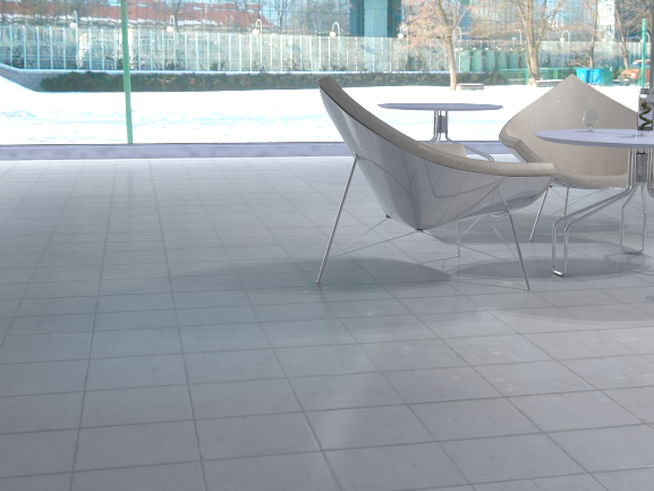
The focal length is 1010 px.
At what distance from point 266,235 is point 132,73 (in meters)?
5.58

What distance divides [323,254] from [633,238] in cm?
150

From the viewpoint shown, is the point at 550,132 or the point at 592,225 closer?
the point at 550,132

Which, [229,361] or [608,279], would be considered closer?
[229,361]

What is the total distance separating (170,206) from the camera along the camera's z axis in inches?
222

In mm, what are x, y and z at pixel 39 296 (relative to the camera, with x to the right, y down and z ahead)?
(-986, 173, 3525)

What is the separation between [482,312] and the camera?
3.29 m

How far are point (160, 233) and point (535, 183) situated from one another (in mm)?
2026

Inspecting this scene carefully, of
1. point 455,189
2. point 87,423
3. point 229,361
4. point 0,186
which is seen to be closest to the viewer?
point 87,423

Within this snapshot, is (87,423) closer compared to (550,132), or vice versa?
(87,423)

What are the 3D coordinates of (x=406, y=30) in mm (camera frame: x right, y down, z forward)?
(817, -2218, 10247)

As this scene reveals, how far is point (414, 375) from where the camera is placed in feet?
8.63

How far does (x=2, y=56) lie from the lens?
31.4ft

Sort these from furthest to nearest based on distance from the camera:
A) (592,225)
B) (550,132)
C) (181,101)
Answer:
(181,101)
(592,225)
(550,132)

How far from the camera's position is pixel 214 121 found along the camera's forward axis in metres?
10.1

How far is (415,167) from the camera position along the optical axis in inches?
134

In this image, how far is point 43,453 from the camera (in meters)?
2.14

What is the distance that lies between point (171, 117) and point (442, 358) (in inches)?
299

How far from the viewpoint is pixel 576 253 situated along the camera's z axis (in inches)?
169

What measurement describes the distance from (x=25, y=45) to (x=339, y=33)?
3025mm

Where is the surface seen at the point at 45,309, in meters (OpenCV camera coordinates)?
(-0.92, 0.21, 3.35)

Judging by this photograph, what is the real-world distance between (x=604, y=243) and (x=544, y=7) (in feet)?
21.5

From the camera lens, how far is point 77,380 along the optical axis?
2.61m
